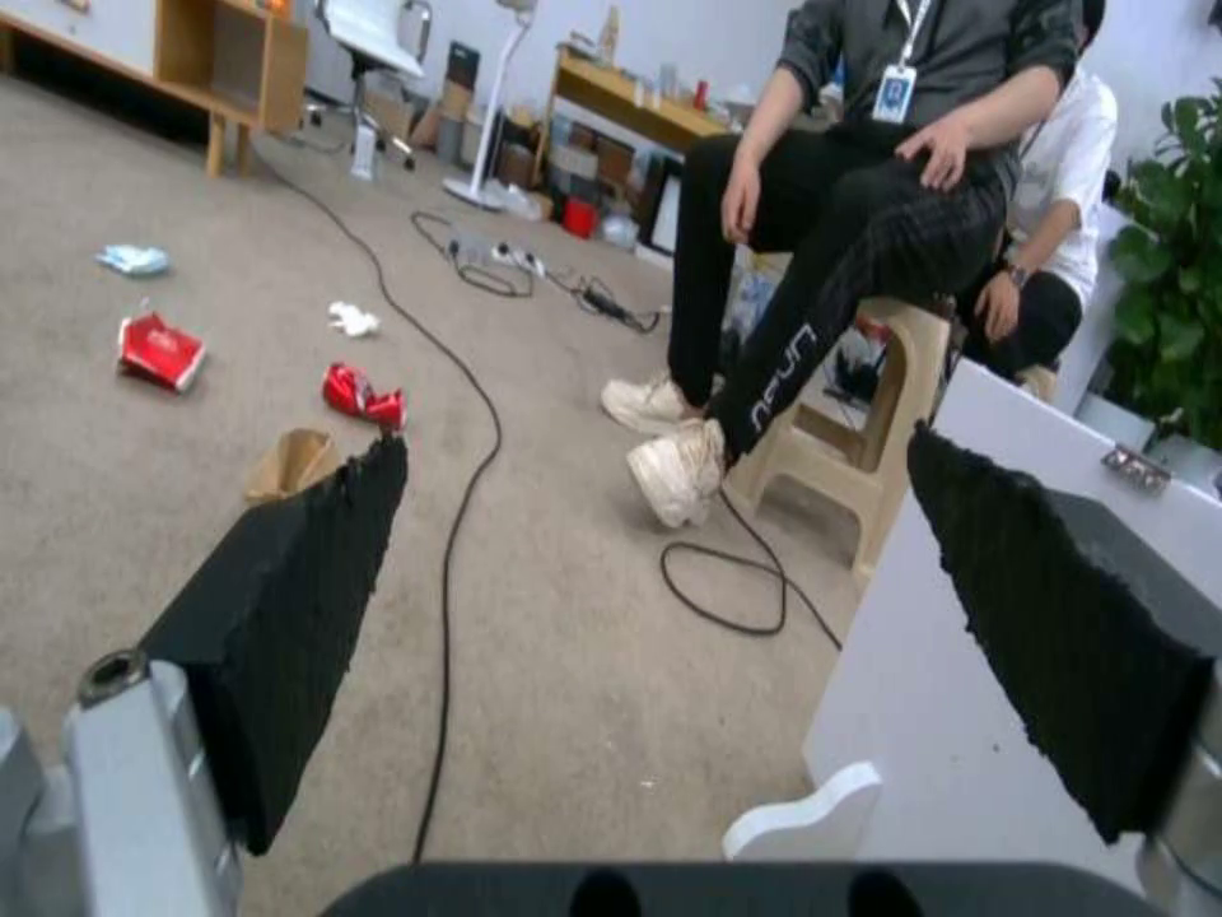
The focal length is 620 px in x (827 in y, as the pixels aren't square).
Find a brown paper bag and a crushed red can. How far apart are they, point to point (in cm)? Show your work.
Brown paper bag: at (290, 461), depth: about 76.9 cm
Crushed red can: at (363, 394), depth: about 102.2 cm
Gap across the image: about 8.3 cm
Depth gap = 102.2 - 76.9 = 25.3 cm
Straight-line distance = sqrt(gap across the image^2 + depth gap^2) = sqrt(8.3^2 + 25.3^2) = 26.6 cm
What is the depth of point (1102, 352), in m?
3.313
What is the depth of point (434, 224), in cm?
248.1
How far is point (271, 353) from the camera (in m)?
1.102
